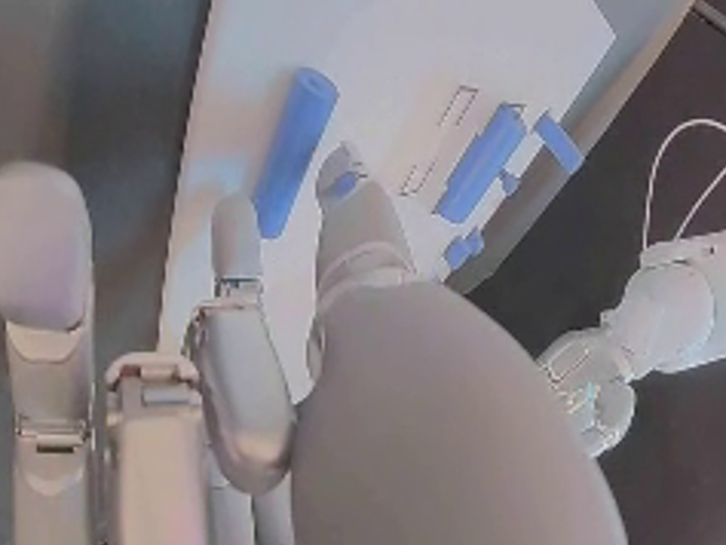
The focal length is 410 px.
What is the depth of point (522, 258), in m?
0.803
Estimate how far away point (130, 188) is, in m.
0.110
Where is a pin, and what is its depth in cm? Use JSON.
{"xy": [298, 148], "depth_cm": 11.3}
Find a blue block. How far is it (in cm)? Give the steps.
Position in the image: (482, 163)
Edges: (446, 220), (519, 110)
Apparent span = √((519 − 446)² + (220 − 110)²) = 132 px
Physical span ≈ 6.1 cm
Distance = focal length × physical span ÷ apparent span = 410 × 6.1 ÷ 132 = 18.9 cm
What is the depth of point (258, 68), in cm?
10.5
